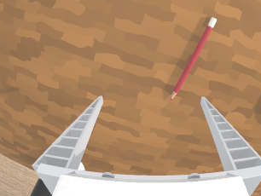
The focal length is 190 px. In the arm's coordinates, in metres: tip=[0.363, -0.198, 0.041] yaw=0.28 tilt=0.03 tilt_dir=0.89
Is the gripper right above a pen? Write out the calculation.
Pen: at (194, 56)
Where the gripper would land: (150, 62)
Gap right in the image ≈ 0.054 m
Gap up in the image ≈ 0.010 m
Image right, in the arm's axes = (cos(yaw), sin(yaw)) = (cos(0.28), sin(0.28)) = (0.961, 0.276)
Image up, in the arm's axes = (-sin(yaw), cos(yaw)) = (-0.276, 0.961)
Move = gap right × image right + gap up × image up = 0.054 × (0.961, 0.276) + 0.010 × (-0.276, 0.961) = (0.049, 0.025) m
Target = tip + move = (0.363, -0.198) + (0.049, 0.025) = (0.412, -0.173) m
Distance to move = √(0.049² + 0.025²) = 0.055 m
Lined up (within 0.02 m)? 0.055 ≥ 0.02, so no
